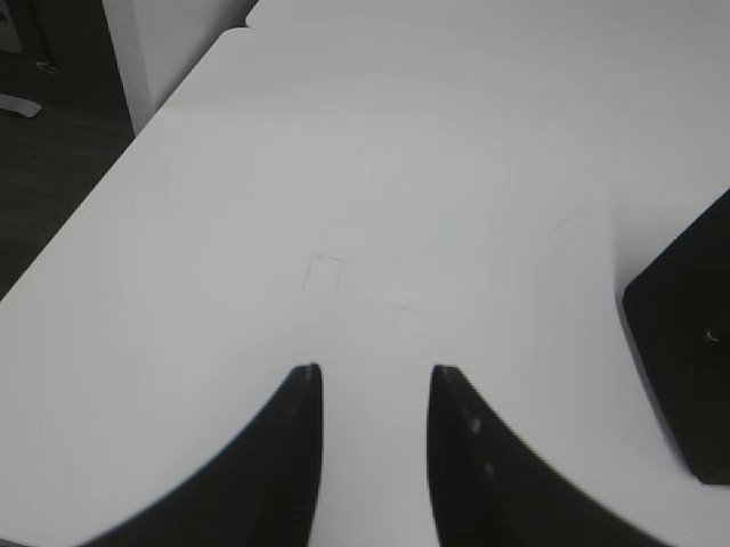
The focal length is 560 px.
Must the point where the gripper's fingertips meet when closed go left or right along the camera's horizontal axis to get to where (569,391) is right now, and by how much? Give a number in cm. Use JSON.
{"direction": "right", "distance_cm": 12.4}

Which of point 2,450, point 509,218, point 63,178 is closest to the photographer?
point 2,450

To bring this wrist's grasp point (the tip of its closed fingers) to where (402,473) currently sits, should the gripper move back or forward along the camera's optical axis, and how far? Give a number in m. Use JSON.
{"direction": "forward", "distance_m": 0.189}

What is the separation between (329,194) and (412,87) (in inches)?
7.75

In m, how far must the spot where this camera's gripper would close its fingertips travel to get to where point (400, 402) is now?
0.227

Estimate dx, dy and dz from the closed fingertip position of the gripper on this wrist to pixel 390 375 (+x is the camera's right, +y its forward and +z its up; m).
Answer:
(0.012, 0.232, -0.042)

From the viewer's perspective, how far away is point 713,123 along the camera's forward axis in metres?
0.582

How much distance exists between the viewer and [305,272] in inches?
15.96

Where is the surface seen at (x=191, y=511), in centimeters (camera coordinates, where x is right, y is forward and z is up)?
(-2.1, 6.7, -3.0)

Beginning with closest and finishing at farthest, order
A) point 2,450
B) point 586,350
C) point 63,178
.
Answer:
point 2,450 → point 586,350 → point 63,178

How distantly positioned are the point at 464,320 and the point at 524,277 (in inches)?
2.55

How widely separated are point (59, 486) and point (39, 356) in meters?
0.088

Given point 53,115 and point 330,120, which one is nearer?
point 330,120

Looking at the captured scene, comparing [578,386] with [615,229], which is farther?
[615,229]

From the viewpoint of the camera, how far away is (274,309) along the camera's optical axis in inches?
15.01

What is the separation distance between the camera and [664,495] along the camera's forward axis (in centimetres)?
31.0

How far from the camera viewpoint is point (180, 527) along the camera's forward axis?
63 millimetres

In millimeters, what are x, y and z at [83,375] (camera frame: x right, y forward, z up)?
(-171, 339, -71)

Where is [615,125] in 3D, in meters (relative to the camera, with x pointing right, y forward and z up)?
(0.248, 0.567, 0.132)

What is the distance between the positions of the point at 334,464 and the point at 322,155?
281 millimetres

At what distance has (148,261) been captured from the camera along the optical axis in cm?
40.2

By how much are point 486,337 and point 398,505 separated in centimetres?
12.7

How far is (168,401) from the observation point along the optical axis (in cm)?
33.0

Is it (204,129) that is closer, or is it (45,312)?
(45,312)

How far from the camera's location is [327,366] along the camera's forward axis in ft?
1.160

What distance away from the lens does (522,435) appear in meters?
0.330

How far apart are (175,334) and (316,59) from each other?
1.240ft
